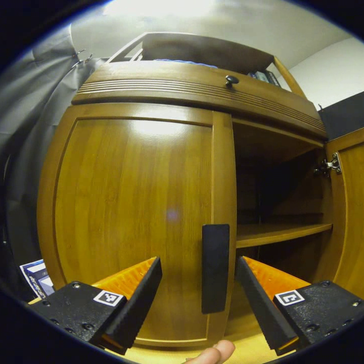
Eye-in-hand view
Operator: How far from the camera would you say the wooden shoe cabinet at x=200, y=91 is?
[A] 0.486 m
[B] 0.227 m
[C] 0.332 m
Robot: B
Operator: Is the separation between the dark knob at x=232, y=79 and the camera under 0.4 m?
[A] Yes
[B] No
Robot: A
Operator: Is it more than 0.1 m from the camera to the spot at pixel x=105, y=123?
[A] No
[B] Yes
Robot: B
